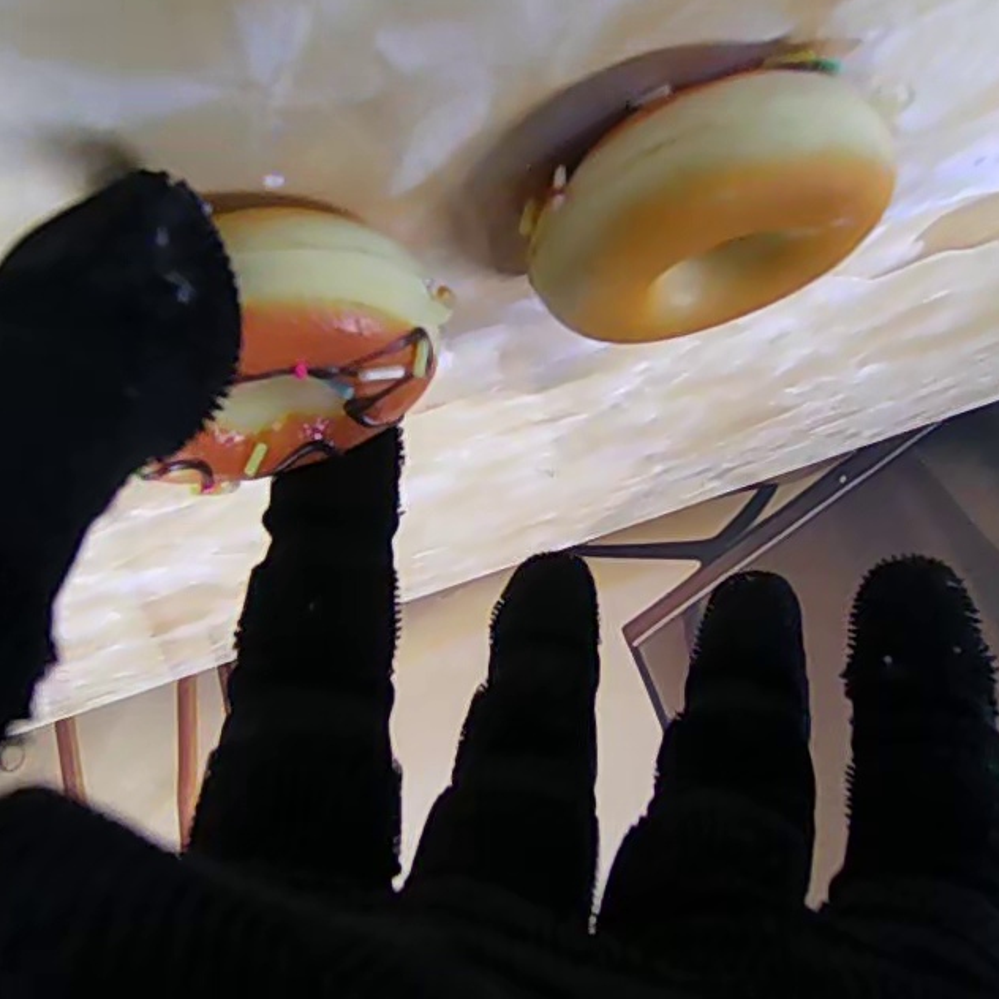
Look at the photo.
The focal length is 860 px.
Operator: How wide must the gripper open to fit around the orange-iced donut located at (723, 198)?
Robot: 4.9 centimeters
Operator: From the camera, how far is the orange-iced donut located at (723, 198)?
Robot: 10.7 centimeters
